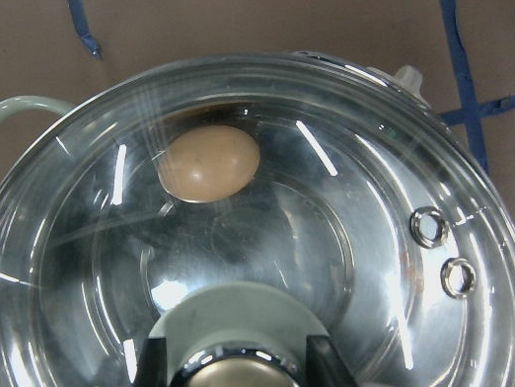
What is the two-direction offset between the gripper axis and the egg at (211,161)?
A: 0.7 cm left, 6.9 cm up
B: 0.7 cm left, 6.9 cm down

A: 0.7 cm left, 6.9 cm up

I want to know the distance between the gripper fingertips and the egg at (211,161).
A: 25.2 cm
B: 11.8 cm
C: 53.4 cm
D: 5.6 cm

B: 11.8 cm

